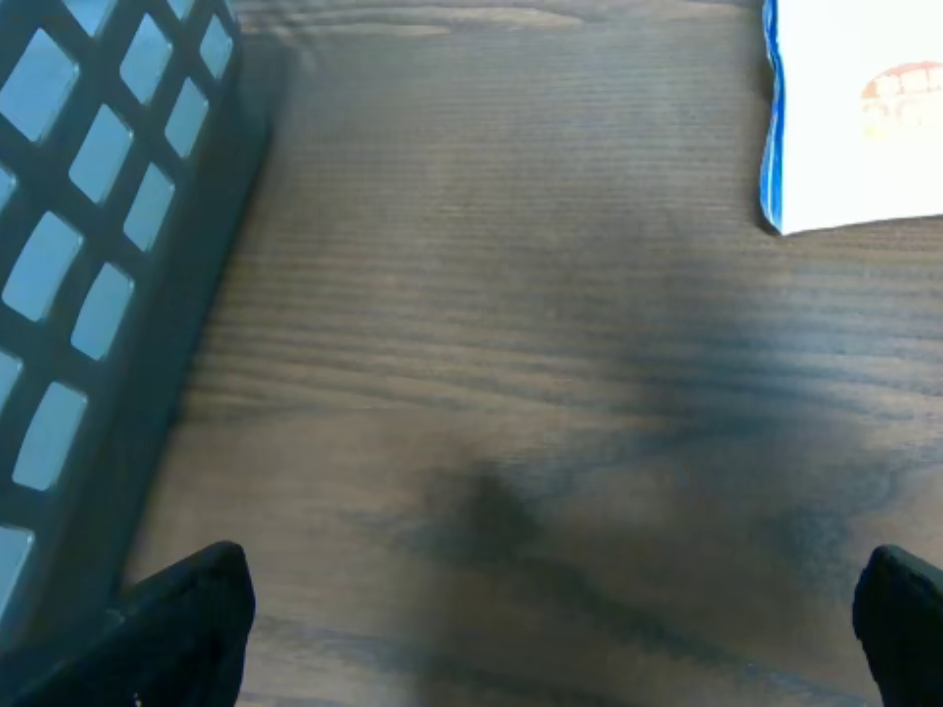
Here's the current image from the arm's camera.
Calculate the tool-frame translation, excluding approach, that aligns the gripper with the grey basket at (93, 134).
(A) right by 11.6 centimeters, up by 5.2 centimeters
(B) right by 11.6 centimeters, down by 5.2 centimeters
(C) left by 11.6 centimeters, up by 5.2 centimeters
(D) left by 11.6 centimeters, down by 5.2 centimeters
(C) left by 11.6 centimeters, up by 5.2 centimeters

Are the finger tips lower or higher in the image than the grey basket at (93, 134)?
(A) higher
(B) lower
(B) lower

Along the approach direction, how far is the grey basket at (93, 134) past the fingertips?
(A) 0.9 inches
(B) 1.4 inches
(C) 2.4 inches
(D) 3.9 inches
(D) 3.9 inches

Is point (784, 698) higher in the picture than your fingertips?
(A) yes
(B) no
(B) no

